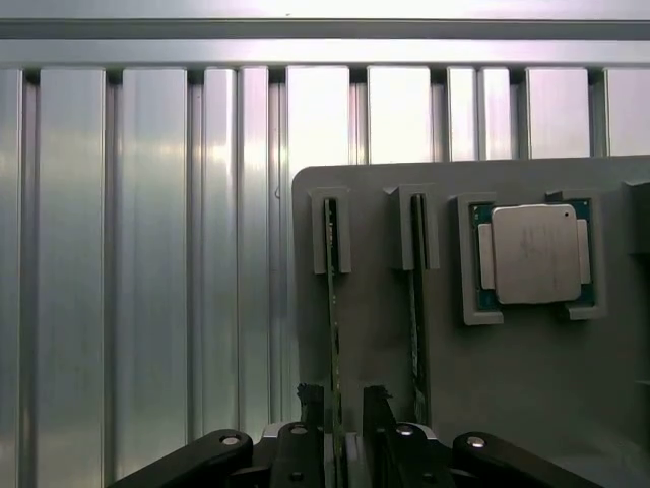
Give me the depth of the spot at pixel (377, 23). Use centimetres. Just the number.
19.8
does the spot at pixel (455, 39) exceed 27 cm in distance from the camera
no
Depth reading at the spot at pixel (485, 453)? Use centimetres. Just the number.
9.3
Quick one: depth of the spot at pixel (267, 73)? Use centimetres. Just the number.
19.5
